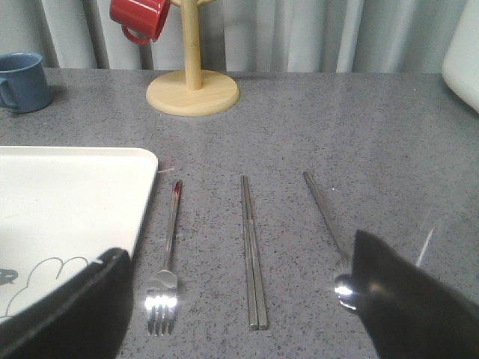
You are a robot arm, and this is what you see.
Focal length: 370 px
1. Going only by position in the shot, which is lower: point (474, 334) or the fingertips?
point (474, 334)
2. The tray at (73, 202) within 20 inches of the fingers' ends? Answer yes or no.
yes
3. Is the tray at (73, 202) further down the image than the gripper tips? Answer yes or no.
no
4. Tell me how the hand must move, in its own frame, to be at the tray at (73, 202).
left by 7.0 inches, then down by 3.9 inches, then forward by 10.2 inches
